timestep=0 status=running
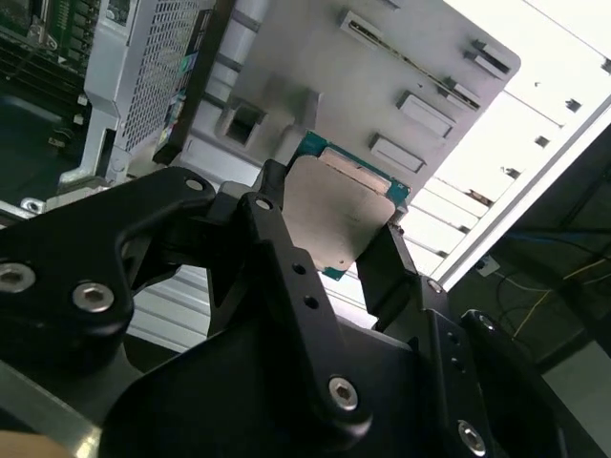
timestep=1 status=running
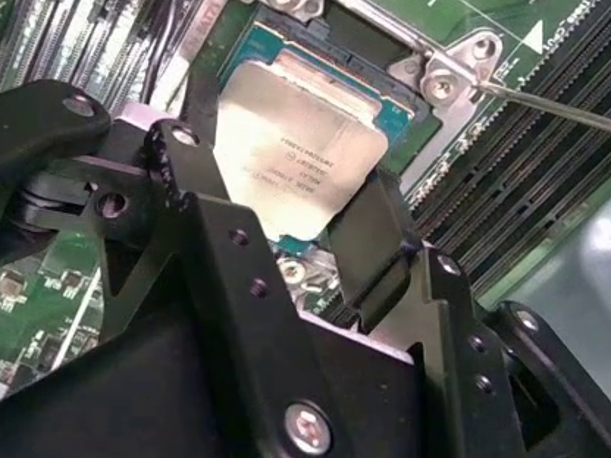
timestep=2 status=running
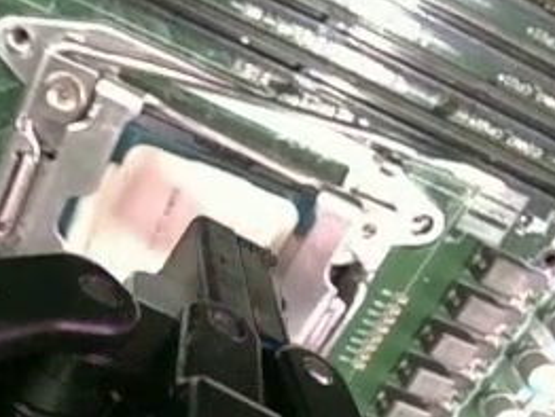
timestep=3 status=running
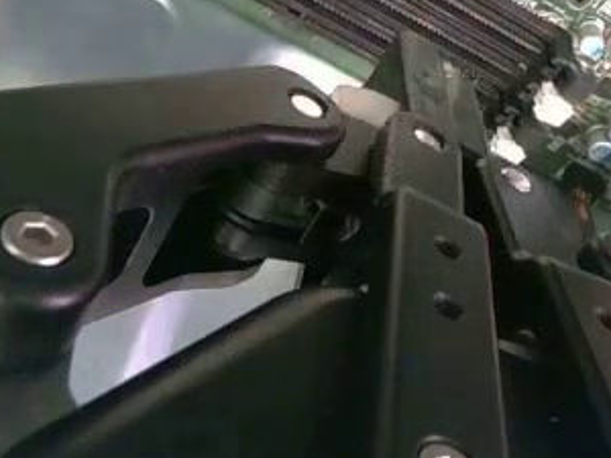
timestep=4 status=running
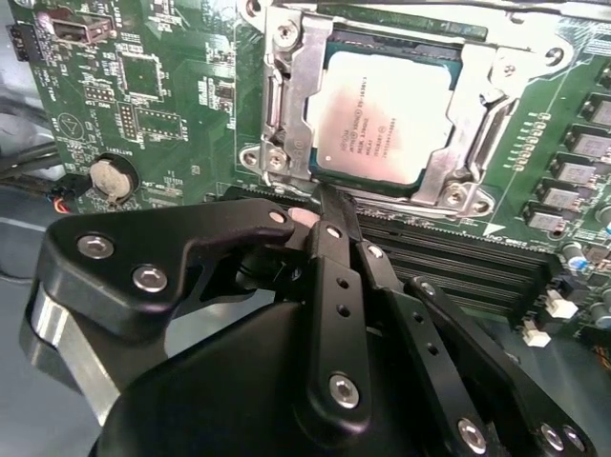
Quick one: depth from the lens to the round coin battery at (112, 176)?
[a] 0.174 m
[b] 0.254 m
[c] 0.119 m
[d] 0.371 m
[a]
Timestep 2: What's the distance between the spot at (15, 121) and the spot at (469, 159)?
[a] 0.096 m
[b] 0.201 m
[a]
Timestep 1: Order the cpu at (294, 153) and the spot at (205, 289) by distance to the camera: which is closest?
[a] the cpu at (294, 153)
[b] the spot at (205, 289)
[b]
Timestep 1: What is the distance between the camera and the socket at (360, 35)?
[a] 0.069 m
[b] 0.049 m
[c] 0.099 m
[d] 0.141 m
[d]
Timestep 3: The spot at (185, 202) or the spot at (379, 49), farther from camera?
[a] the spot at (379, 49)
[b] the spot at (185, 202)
[a]
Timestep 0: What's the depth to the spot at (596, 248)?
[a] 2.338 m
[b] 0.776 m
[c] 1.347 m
[c]
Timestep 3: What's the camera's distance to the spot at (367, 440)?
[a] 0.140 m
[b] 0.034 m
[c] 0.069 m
[c]
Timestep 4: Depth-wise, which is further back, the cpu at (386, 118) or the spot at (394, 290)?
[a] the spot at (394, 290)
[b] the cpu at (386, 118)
[b]
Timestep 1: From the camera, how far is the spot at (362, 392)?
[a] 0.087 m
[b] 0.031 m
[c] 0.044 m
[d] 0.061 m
[a]
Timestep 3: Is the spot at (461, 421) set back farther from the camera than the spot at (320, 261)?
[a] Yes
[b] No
[b]
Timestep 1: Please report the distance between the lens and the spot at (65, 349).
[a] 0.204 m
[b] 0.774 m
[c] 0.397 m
[a]
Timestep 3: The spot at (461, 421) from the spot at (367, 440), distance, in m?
0.009 m
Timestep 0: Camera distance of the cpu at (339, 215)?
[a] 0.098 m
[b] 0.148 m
[b]
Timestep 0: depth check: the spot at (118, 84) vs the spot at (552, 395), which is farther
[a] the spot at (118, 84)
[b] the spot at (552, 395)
[a]
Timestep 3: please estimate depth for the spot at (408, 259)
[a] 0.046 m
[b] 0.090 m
[b]
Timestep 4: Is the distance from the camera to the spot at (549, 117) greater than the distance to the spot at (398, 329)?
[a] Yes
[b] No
[a]
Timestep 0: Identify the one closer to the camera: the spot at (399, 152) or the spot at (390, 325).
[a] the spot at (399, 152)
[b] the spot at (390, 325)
[b]
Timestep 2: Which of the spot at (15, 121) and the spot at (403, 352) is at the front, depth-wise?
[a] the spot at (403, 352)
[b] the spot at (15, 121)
[b]
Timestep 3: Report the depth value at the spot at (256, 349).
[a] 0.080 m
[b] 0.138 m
[a]
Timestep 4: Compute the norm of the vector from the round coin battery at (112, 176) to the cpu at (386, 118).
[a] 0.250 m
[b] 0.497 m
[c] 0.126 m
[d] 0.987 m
[c]
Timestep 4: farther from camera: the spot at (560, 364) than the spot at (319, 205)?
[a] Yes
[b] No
[a]
